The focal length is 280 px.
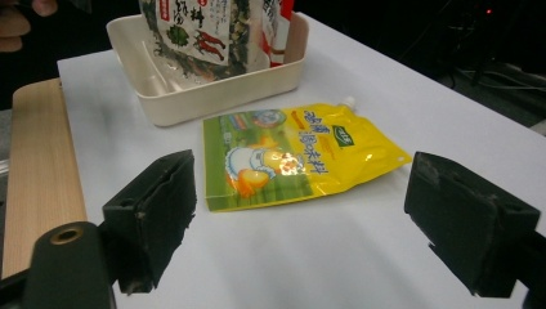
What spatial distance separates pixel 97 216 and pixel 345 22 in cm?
157.8

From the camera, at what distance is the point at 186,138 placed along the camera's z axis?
33.2cm

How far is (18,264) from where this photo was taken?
0.792 ft

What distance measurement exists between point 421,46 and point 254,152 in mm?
1443

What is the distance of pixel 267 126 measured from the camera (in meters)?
0.317

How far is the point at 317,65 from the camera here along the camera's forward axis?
46.7 centimetres

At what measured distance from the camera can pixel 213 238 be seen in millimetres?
242

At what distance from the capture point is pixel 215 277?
0.719 feet

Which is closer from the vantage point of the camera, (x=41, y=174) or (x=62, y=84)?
(x=41, y=174)

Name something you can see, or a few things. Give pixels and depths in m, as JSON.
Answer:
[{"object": "cream tray", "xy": [211, 93], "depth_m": 0.330}]

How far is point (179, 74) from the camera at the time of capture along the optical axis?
389 mm

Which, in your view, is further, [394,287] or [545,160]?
[545,160]

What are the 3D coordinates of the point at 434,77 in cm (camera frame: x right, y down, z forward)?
(93.2, -44.2, 158.9)

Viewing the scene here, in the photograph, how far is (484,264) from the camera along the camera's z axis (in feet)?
0.213

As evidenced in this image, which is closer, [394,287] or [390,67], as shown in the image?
[394,287]

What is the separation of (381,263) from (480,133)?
0.239 meters

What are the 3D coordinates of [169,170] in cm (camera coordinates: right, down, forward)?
(-2.9, 0.4, 7.8)

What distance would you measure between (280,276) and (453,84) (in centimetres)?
180.0
